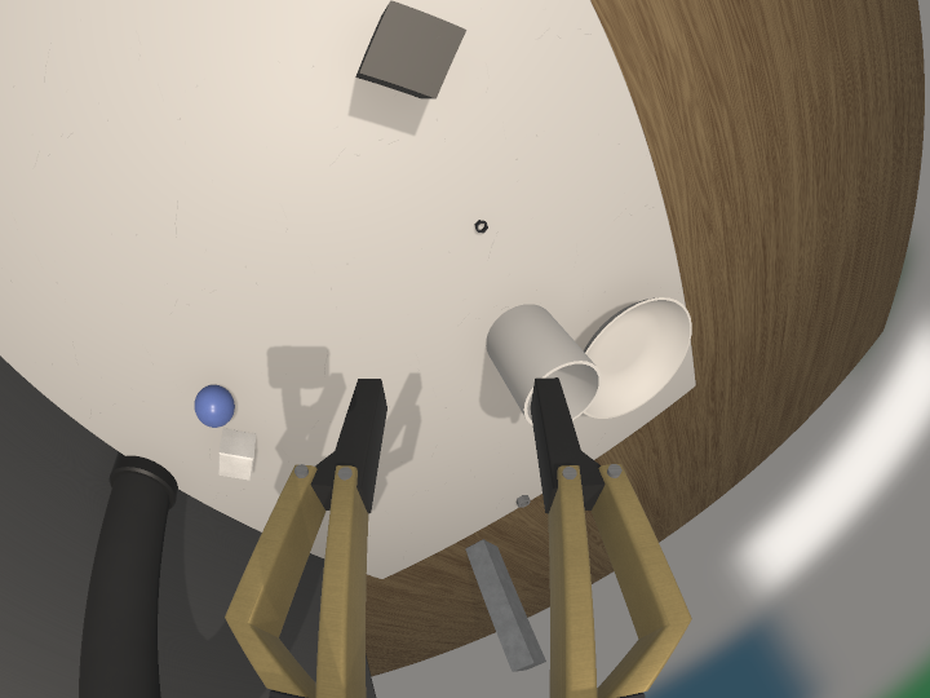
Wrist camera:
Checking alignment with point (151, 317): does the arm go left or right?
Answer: I'd say left.
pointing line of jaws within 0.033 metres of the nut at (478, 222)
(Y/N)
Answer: Y
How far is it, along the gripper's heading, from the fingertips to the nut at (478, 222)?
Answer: I'd say 20.1 centimetres.
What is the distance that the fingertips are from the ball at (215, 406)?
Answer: About 26.2 centimetres.
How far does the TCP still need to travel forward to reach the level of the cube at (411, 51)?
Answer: 15.0 centimetres or so.
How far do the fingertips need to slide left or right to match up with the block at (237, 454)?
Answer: Something like 21.9 centimetres left.
